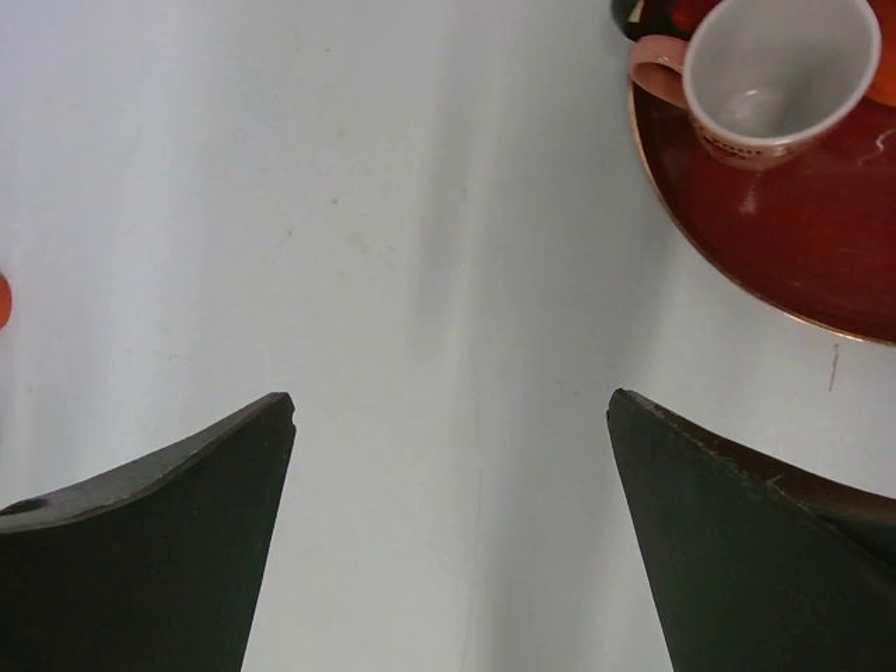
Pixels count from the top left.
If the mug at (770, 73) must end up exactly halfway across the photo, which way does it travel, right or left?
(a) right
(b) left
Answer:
b
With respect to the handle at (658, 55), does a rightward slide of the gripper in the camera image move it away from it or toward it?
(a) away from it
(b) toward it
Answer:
b
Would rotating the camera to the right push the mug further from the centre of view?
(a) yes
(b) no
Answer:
b
